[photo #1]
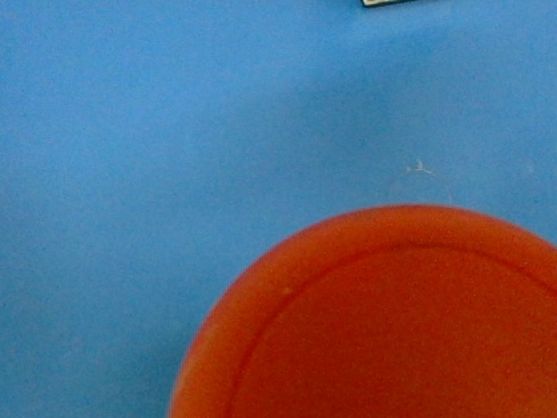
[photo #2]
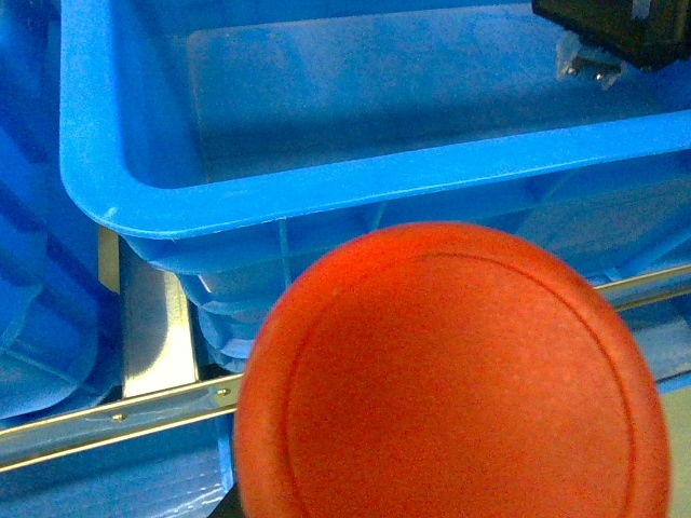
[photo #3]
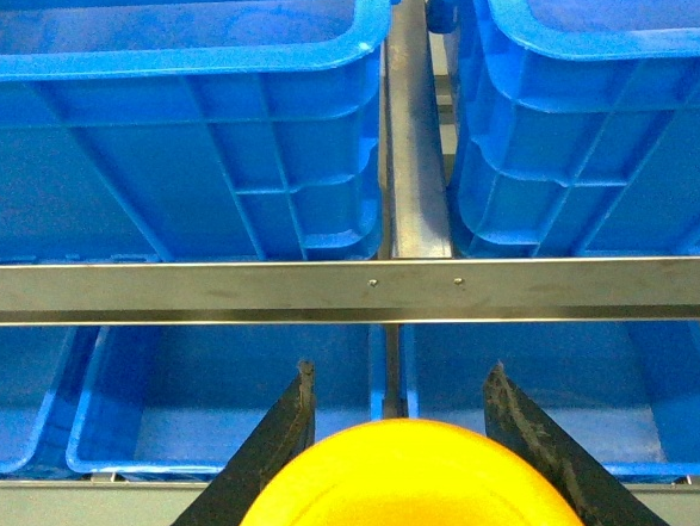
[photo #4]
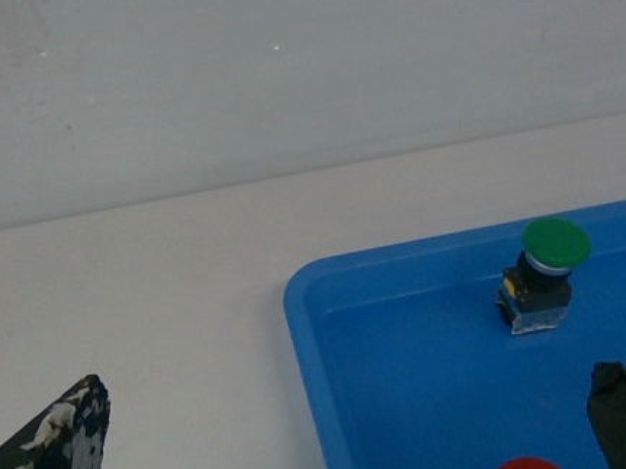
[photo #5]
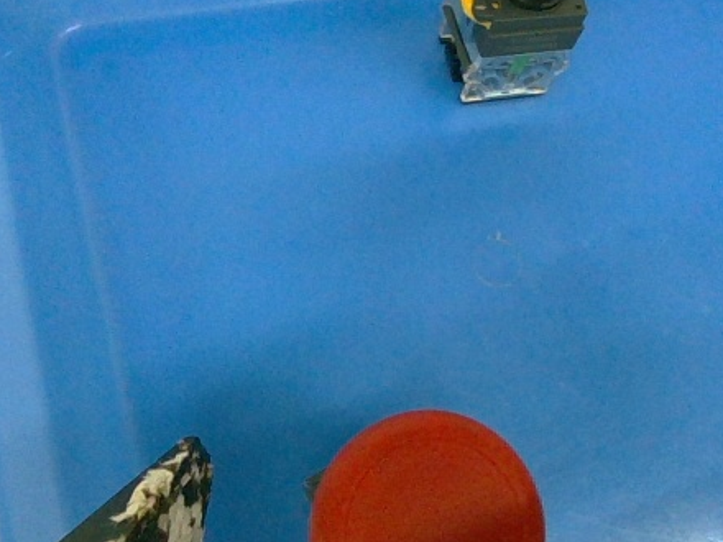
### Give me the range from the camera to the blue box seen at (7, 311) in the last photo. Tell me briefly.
Depth: 152 millimeters.

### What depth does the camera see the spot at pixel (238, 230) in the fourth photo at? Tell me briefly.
Approximately 466 millimeters.

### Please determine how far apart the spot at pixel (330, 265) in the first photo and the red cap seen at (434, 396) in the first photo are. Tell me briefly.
Best guess: 20 millimeters.

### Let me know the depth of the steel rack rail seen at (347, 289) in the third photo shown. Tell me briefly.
319 millimeters, roughly.

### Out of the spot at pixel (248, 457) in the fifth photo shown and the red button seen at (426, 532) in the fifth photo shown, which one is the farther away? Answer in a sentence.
The spot at pixel (248, 457) in the fifth photo shown is further away.

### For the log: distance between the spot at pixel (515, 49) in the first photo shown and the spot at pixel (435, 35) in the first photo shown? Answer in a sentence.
My estimate is 23 millimeters.

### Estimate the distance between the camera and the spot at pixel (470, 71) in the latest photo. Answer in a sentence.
The spot at pixel (470, 71) in the latest photo sits about 207 millimeters away.

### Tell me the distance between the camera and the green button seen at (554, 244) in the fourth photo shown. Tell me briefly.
Approximately 339 millimeters.

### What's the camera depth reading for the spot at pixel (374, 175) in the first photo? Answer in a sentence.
It's 134 millimeters away.

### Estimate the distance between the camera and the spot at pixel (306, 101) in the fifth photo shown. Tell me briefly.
Estimated at 216 millimeters.

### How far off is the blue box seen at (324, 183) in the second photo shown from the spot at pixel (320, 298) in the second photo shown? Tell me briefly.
Somewhere around 52 millimeters.

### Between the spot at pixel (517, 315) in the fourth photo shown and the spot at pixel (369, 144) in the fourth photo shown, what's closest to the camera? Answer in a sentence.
The spot at pixel (517, 315) in the fourth photo shown is the nearer one.

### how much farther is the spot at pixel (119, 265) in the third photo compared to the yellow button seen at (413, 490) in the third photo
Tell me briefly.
Around 234 millimeters, I think.

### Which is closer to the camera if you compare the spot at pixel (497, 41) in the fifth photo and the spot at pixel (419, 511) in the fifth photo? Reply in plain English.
Looks like the spot at pixel (419, 511) in the fifth photo.

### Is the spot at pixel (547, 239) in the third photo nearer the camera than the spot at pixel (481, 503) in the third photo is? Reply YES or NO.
NO.

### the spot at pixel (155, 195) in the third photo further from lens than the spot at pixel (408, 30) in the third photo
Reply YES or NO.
NO.

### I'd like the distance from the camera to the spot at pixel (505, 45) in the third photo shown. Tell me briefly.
About 194 millimeters from the camera.

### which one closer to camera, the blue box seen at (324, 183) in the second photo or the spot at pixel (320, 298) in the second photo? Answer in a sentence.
It's the spot at pixel (320, 298) in the second photo.

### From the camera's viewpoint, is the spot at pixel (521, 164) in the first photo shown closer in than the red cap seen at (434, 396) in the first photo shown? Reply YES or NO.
NO.

